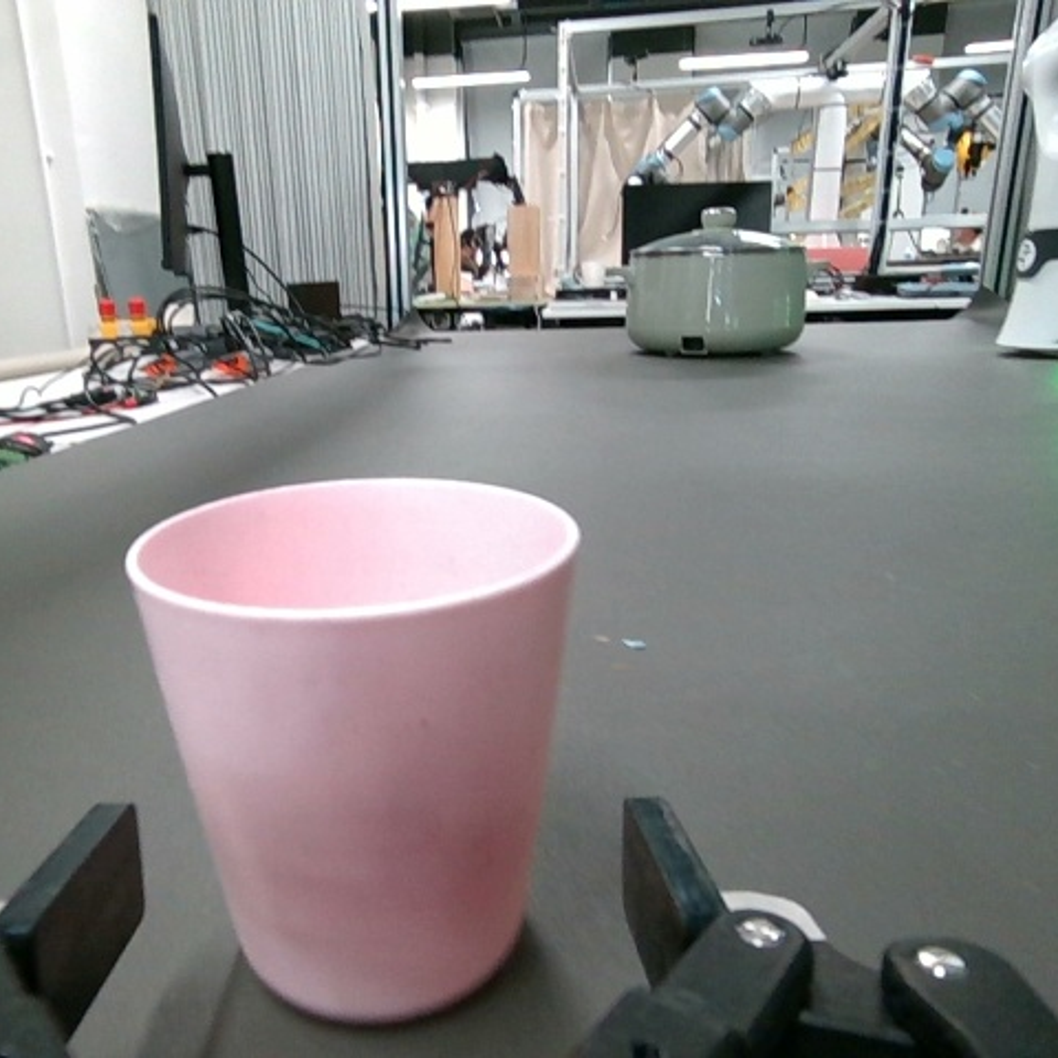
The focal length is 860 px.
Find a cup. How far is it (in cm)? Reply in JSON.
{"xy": [358, 739], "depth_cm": 12.2}
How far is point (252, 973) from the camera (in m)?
0.160
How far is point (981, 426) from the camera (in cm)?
63.4
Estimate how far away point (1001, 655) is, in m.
0.269
